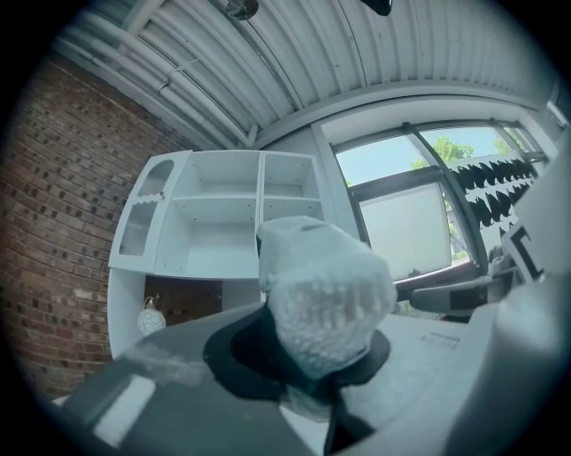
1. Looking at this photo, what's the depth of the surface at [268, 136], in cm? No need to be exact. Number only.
128
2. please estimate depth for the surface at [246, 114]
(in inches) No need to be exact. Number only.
47
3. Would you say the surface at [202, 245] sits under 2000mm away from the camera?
Yep
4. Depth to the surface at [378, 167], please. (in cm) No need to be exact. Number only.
108
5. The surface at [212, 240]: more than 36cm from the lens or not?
Yep
